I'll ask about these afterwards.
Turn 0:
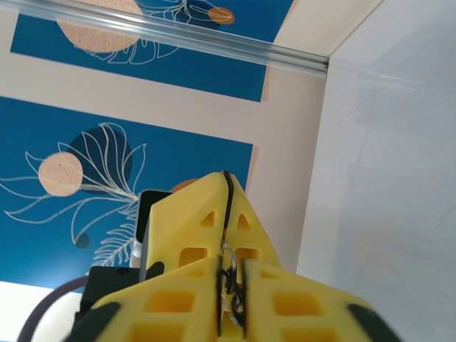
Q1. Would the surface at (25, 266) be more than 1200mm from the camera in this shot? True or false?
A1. false

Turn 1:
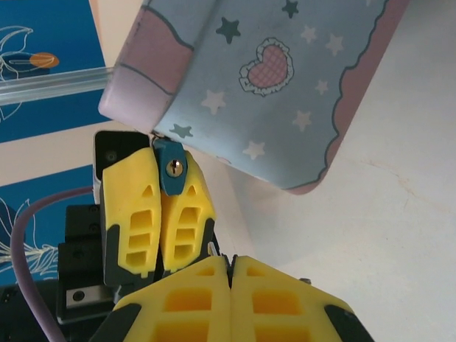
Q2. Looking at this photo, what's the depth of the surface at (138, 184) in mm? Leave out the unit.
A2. 129

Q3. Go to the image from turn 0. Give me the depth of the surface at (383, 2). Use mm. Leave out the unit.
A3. 461

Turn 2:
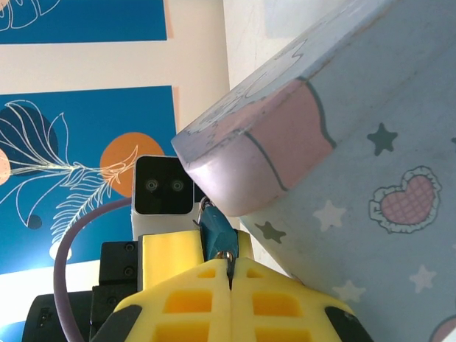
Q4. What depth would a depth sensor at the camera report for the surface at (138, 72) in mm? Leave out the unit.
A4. 692

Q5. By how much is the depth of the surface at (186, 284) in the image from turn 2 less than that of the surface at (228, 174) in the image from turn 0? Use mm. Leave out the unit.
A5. 32

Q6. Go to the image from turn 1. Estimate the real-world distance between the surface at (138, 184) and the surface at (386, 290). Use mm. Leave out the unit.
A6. 168

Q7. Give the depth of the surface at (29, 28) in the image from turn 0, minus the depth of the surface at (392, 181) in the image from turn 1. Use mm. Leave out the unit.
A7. 533

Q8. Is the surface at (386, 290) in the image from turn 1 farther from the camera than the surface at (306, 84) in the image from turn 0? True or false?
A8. false

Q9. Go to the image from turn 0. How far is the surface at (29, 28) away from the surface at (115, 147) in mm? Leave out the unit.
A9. 362

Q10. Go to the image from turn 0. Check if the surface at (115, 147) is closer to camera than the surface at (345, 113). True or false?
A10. false

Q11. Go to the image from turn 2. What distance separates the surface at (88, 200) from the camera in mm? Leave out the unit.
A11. 697

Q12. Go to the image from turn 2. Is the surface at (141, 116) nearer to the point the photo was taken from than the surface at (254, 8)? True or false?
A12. false

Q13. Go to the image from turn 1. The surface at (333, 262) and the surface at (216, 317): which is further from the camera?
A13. surface at (333, 262)

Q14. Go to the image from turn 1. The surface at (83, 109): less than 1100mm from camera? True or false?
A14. true

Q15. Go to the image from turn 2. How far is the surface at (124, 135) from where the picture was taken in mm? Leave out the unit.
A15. 699

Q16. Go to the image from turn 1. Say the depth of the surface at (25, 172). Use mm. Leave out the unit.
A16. 709

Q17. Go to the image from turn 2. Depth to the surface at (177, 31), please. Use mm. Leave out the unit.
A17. 700

